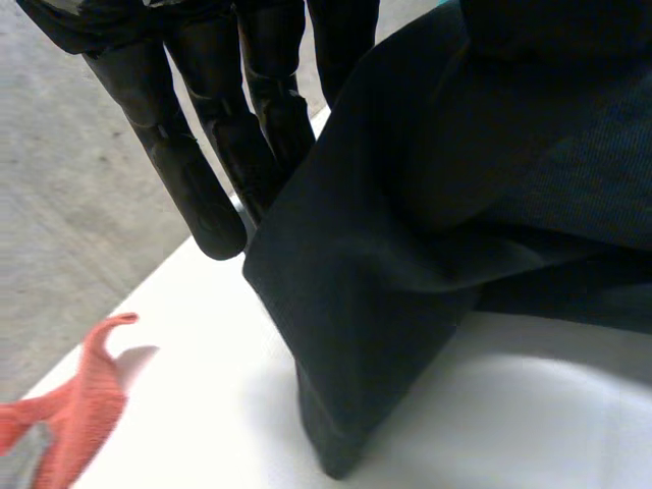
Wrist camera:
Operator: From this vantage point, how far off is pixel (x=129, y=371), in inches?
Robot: 12.3
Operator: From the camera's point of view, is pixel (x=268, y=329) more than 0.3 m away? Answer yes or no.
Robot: no
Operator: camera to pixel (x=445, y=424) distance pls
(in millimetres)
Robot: 135
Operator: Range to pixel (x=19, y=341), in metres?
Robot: 0.453
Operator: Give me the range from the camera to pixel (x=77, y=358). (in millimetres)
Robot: 443
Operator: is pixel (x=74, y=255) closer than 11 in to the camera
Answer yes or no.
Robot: no
